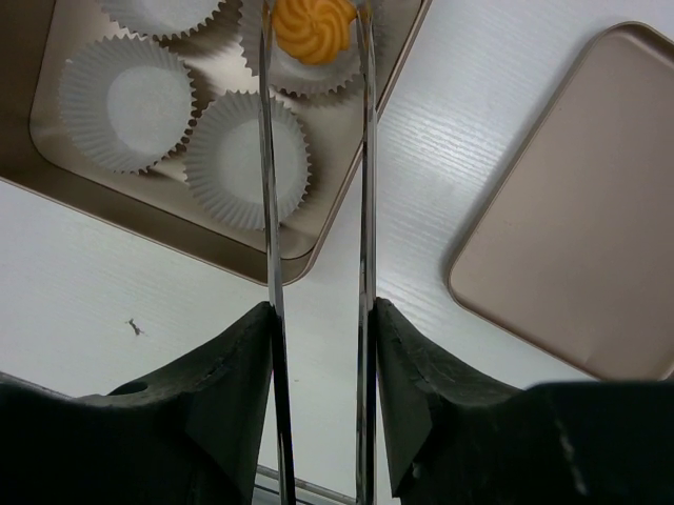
Which edge of the image, right or left, is the gripper closer to than the white paper cup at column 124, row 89 is?
A: left
B: right

B: right

For the white paper cup to switch to the other side of the gripper, must it move left or right in the camera's view?
A: right
B: left

A: right

